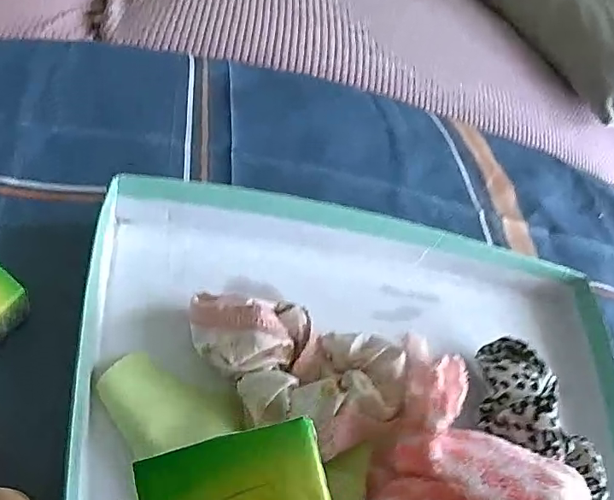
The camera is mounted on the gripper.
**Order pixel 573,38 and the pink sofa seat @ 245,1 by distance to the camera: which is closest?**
The pink sofa seat @ 245,1 is closer.

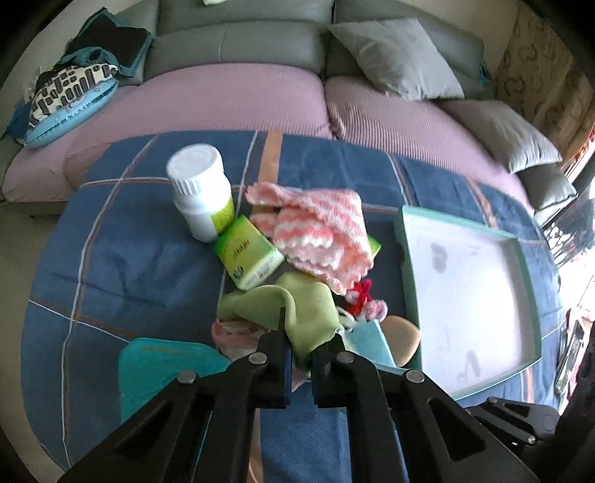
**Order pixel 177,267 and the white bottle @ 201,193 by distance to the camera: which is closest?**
The white bottle @ 201,193 is closer.

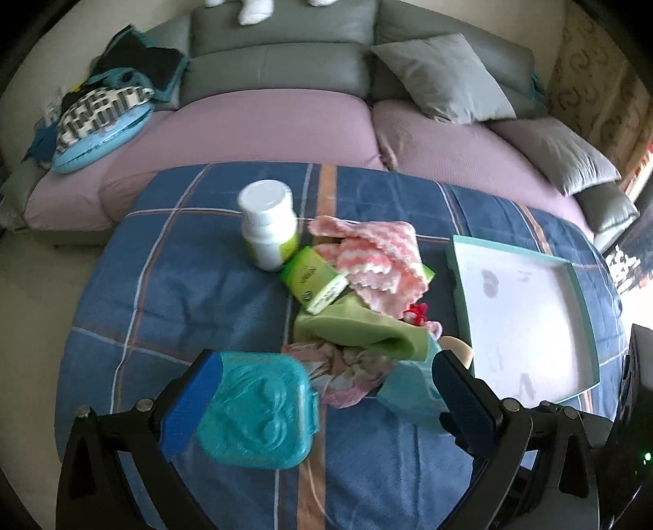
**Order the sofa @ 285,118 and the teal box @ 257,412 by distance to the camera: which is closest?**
The teal box is closer.

